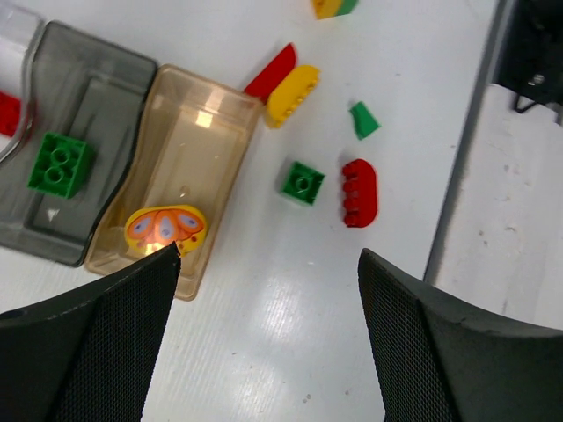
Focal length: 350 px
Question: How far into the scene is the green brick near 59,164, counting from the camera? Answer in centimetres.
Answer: 27.8 centimetres.

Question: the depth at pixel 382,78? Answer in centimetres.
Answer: 35.5 centimetres.

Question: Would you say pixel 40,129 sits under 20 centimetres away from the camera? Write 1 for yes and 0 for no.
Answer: 0

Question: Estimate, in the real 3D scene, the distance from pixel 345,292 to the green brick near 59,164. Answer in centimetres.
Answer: 27.7 centimetres.

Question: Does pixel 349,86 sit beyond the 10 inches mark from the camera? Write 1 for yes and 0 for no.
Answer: 1

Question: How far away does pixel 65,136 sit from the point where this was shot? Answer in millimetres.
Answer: 275 millimetres.

